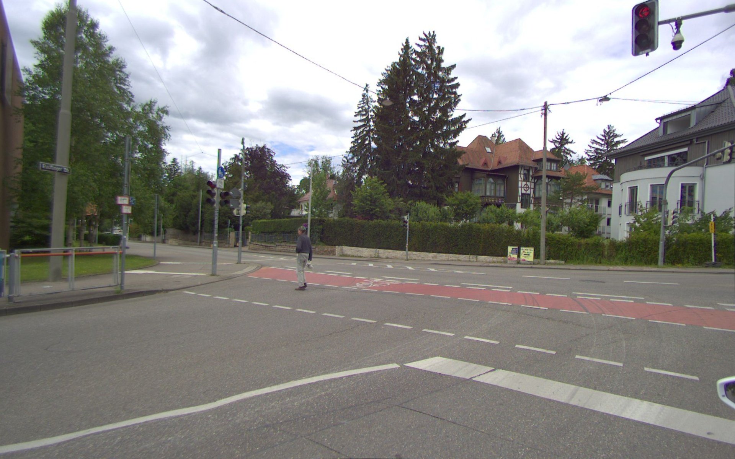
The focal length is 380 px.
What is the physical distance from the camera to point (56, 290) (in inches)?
341

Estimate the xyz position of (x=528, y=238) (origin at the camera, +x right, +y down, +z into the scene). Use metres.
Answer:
(10.83, 0.40, 25.74)

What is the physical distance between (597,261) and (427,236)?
11.3 meters

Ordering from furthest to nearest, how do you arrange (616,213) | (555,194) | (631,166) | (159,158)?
(555,194) → (616,213) → (631,166) → (159,158)

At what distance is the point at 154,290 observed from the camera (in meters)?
9.64

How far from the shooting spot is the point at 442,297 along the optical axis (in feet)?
28.4

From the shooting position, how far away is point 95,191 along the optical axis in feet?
66.4

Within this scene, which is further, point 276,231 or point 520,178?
point 520,178

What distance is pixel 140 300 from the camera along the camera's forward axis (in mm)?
8227

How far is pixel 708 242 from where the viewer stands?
2269 centimetres

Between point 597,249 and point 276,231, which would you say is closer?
point 597,249

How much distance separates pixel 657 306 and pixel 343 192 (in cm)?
5334

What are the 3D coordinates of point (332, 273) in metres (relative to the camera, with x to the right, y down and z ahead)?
(-1.36, 1.42, 13.61)

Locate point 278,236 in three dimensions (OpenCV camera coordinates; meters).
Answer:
(-9.42, 0.43, 38.80)

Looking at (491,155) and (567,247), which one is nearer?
(567,247)

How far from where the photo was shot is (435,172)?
4281 centimetres

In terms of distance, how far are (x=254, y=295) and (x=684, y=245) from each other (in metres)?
26.0

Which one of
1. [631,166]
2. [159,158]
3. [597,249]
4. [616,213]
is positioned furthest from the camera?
[616,213]

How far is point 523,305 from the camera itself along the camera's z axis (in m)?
7.81

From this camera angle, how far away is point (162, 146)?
21.4m

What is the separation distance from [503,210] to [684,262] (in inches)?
713

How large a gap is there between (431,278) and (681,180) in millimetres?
29999

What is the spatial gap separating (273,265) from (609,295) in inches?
485
